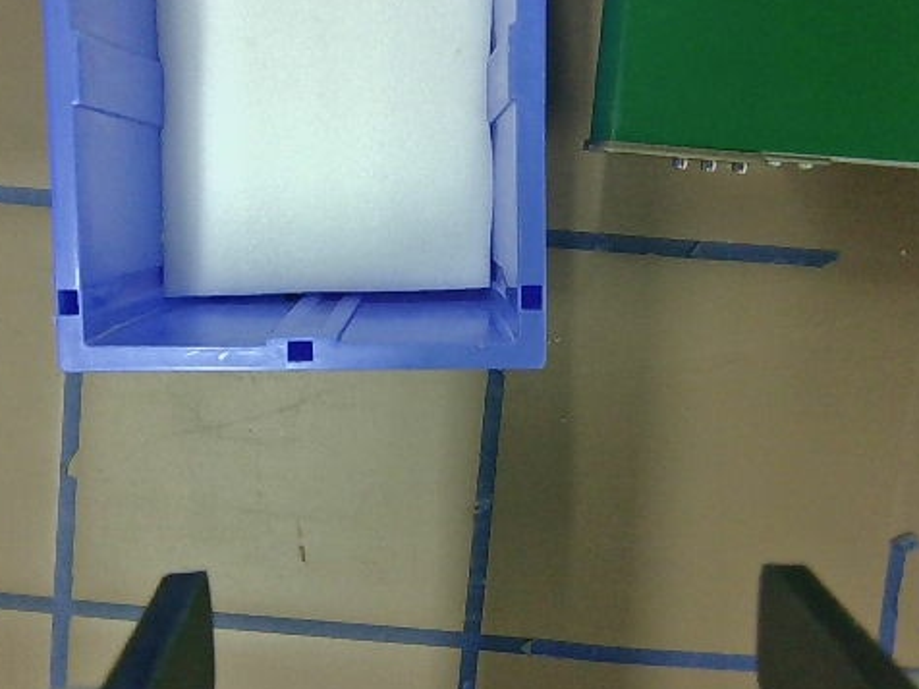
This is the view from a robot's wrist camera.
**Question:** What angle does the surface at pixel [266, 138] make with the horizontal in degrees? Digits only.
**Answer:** 1

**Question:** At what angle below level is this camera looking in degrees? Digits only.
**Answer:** 80

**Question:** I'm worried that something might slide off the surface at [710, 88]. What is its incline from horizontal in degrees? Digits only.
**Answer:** 2

